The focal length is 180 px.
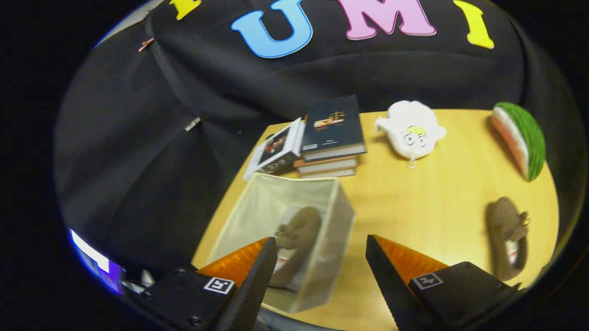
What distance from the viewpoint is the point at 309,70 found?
675mm

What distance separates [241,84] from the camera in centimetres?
79.4

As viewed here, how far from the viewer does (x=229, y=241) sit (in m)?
0.321

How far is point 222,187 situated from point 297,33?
3.503 feet

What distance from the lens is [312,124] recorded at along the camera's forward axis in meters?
0.528

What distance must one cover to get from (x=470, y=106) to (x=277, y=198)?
924mm

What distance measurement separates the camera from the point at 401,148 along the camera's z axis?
41.3 cm

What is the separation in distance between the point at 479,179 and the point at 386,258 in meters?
0.437

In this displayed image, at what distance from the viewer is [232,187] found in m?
0.755

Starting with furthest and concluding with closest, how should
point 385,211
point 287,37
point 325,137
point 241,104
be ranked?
point 241,104
point 287,37
point 325,137
point 385,211

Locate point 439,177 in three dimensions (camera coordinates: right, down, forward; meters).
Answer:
(0.357, 0.035, 0.353)

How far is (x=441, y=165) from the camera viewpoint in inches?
14.56

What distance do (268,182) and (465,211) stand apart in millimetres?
460

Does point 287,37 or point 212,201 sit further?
point 212,201

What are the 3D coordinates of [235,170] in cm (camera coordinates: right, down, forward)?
(-41.4, 4.1, 123.1)

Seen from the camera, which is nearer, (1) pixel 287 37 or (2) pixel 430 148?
(2) pixel 430 148

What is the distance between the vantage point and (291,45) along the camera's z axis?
1.950 feet
